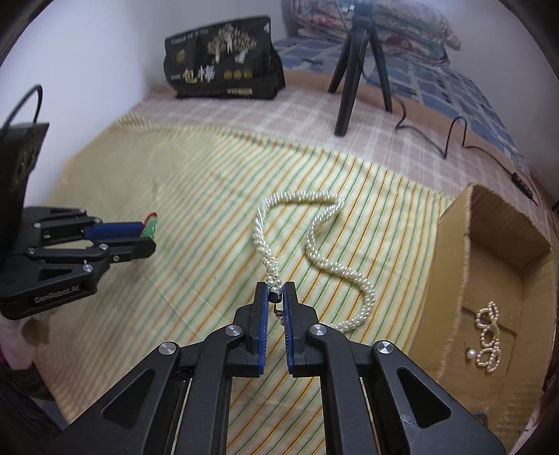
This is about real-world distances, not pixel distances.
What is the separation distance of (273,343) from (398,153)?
256mm

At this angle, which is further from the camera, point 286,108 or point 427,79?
point 427,79

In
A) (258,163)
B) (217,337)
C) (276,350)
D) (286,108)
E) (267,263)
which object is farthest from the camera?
(286,108)

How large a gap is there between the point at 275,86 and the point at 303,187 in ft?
0.730

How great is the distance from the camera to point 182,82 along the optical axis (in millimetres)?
318

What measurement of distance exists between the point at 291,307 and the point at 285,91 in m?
0.365

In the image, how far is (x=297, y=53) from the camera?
514 millimetres

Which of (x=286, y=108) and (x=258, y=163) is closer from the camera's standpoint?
(x=258, y=163)

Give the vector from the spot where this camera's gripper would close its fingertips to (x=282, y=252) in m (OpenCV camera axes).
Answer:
(0.005, -0.020, 0.049)

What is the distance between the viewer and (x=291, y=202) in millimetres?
201

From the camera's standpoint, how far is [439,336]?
8.9cm

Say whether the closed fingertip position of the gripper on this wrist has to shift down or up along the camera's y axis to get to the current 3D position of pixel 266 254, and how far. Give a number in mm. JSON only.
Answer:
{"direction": "up", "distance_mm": 19}

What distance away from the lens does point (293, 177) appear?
0.214m

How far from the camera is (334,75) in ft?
0.939

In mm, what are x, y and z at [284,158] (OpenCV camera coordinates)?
(10, -83, 230)

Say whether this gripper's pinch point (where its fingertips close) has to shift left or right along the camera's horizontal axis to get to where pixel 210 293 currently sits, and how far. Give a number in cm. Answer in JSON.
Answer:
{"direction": "left", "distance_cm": 5.4}

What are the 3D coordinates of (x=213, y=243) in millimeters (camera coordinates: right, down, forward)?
(-54, 10, 186)

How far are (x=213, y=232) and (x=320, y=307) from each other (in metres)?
0.114

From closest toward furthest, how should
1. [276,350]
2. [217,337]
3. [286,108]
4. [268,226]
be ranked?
[217,337], [276,350], [268,226], [286,108]

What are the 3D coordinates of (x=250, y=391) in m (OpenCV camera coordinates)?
(-0.018, 0.116, 0.126)

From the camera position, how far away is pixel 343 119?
9.72 inches

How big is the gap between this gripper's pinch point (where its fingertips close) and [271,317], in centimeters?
3.5

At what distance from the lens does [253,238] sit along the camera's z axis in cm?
18.5

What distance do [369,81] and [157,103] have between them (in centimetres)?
49.6

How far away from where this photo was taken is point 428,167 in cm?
21.7

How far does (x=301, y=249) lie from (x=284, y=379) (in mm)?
105

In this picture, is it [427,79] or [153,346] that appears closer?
[153,346]
